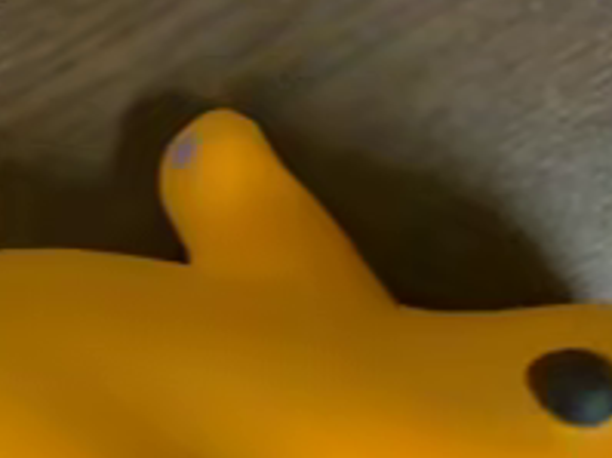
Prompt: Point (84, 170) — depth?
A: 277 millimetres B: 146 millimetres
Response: B

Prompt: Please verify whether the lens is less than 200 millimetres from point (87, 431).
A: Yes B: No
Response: A

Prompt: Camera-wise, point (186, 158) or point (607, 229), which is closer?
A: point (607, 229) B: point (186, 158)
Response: B

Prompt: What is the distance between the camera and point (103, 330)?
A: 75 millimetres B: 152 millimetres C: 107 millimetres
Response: C

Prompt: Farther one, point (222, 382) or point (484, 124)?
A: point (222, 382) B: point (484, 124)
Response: B

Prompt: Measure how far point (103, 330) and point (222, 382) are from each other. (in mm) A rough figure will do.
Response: 14 millimetres

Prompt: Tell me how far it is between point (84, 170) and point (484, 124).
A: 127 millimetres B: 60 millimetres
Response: B

